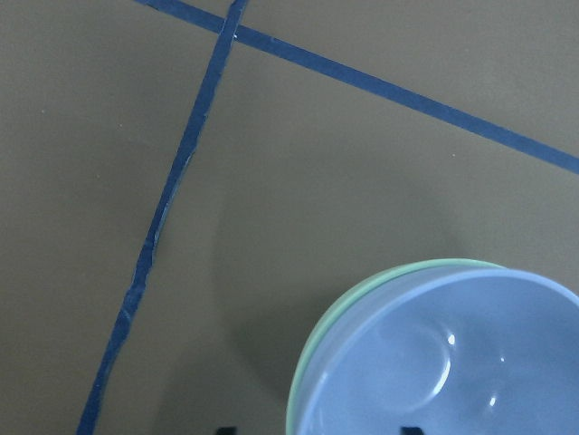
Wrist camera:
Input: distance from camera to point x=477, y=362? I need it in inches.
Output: 9.6
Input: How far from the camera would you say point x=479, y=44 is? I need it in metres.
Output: 0.263
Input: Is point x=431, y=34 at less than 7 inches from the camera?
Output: No
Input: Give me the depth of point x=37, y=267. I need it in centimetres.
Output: 24.7
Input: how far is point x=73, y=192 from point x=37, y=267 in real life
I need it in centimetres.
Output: 4.9
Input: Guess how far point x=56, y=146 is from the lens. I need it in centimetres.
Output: 24.6
